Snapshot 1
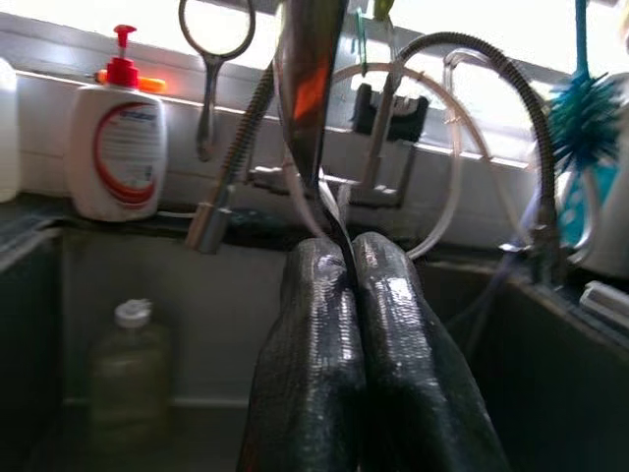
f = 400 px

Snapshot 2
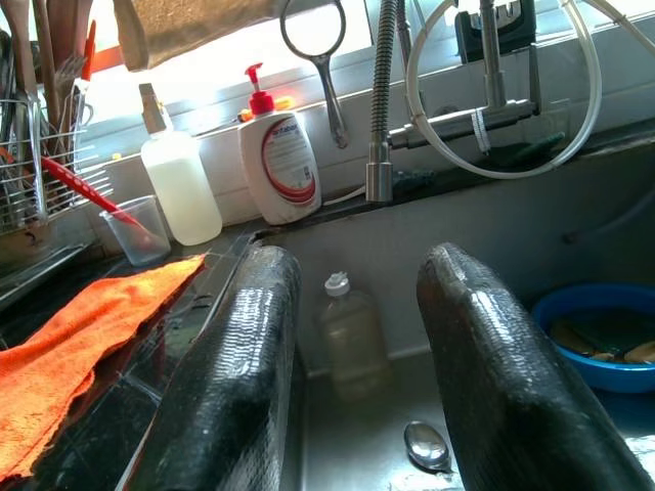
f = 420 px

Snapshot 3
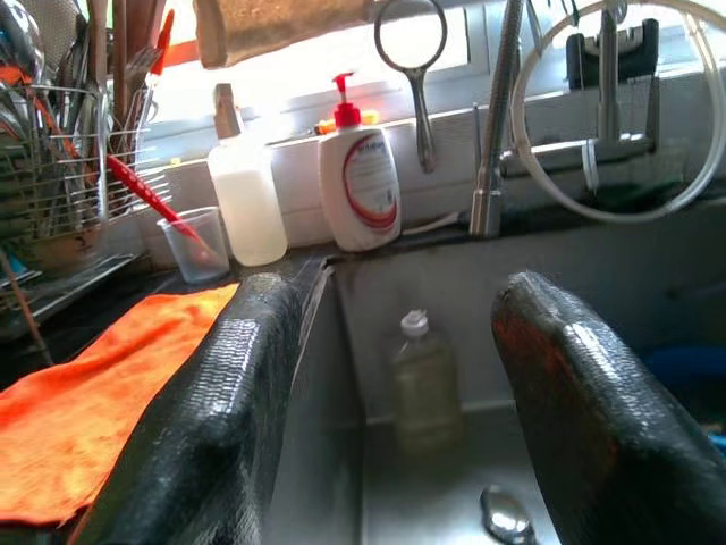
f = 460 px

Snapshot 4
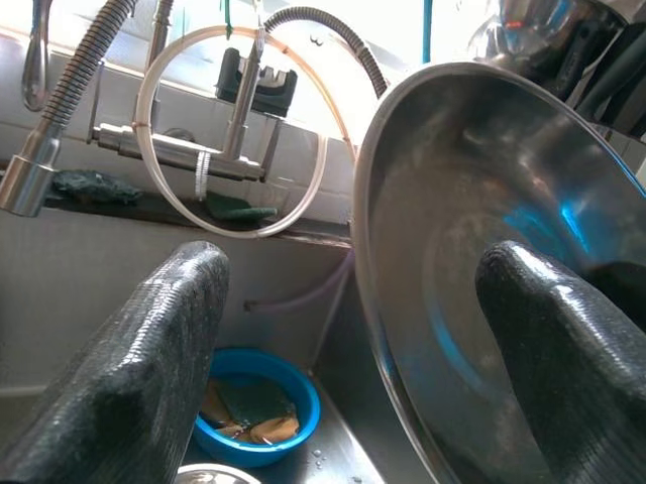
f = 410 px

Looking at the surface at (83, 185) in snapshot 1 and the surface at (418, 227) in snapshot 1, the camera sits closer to the surface at (83, 185) in snapshot 1.
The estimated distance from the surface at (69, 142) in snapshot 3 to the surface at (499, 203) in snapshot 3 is 38.5 centimeters.
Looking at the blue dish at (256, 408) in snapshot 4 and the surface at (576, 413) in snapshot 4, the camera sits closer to the surface at (576, 413) in snapshot 4.
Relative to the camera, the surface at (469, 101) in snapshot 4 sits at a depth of 17.0 centimeters.
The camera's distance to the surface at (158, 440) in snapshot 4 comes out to 6.1 centimeters.
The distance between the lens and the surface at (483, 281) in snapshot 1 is 51.0 centimeters.
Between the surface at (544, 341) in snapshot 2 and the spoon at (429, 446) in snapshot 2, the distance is 42.3 centimeters.
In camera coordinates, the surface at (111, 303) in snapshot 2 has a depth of 38.8 centimeters.
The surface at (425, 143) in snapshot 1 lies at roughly 50.5 centimeters from the camera.
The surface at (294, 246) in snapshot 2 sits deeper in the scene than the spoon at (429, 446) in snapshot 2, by 9.5 centimeters.
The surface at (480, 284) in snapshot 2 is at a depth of 7.4 centimeters.
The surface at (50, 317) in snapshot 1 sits 38.4 centimeters from the camera.
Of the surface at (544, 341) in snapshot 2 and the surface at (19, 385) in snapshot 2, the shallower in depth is the surface at (544, 341) in snapshot 2.
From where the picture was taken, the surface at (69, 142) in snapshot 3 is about 40.7 centimeters away.
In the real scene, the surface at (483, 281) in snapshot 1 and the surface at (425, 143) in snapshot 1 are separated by 19.7 centimeters, point to point.
